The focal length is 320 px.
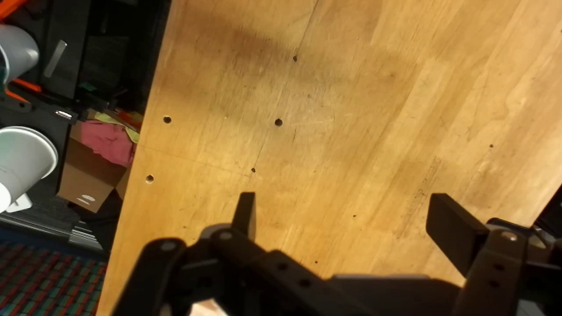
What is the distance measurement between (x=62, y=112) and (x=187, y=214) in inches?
8.97

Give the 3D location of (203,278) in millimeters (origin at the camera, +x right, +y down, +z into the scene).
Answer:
(-27, 41, 112)

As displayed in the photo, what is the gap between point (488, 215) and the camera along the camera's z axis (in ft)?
1.639

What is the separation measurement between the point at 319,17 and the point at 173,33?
0.160 m

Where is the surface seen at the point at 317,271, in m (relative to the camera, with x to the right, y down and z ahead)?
(0.054, 0.171, 0.496)

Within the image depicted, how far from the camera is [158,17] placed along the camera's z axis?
1.093 metres

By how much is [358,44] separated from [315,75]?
6.0cm

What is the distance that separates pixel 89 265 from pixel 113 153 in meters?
0.439

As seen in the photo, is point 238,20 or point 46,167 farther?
point 46,167

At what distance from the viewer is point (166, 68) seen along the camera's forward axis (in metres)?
0.356

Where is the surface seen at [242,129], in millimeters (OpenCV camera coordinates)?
(-49, -37, 395)

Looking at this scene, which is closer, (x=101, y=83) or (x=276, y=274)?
(x=276, y=274)

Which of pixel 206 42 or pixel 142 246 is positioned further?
pixel 142 246

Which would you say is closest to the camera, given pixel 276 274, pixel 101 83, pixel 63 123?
pixel 276 274

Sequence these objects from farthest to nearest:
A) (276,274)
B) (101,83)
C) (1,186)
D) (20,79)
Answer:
(101,83) → (20,79) → (1,186) → (276,274)

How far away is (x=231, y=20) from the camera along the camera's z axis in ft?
1.137

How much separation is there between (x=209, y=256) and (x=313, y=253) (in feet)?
1.282

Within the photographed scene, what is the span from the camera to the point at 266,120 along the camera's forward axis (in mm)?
394

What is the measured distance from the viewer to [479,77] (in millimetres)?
408

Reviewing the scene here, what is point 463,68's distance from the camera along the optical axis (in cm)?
40.0

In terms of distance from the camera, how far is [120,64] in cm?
115.5

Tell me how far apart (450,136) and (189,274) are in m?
0.423

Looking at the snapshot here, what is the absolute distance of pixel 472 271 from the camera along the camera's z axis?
0.297 feet
